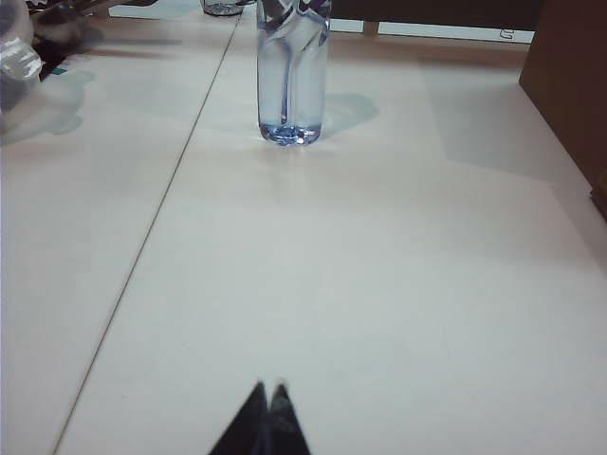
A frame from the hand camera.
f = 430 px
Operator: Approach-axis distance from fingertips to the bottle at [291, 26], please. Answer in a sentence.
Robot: The fingertips would draw even with the bottle at [291, 26] after a forward move of 31.3 cm.
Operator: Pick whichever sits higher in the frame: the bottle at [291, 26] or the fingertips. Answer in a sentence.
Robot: In the frame, the bottle at [291, 26] appears higher than the fingertips.
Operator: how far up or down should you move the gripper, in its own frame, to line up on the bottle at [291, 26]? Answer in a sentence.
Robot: In the gripper frame, the vertical correction needed to align with the bottle at [291, 26] is 5.4 cm up.
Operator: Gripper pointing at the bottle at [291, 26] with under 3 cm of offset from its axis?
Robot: nope
